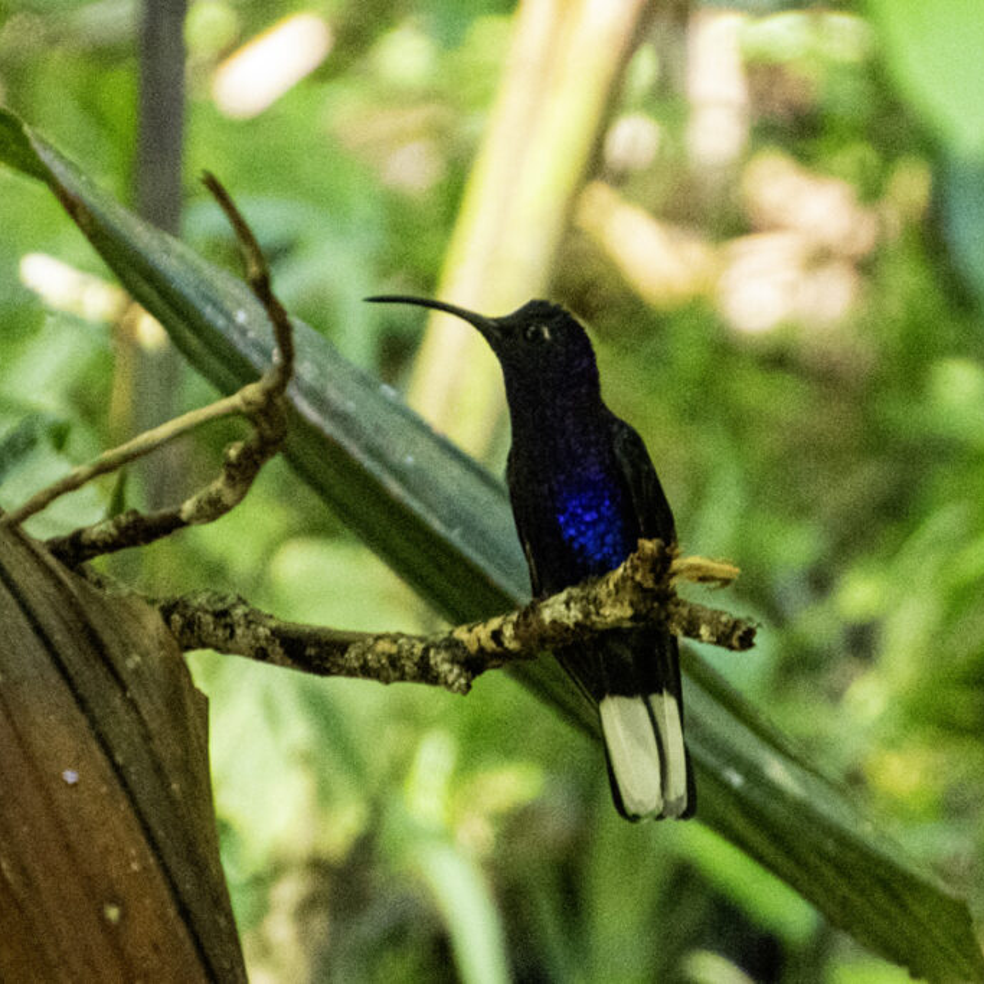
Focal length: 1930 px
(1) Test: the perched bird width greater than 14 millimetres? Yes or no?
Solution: yes
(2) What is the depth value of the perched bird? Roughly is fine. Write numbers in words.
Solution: four hundred eighteen millimetres
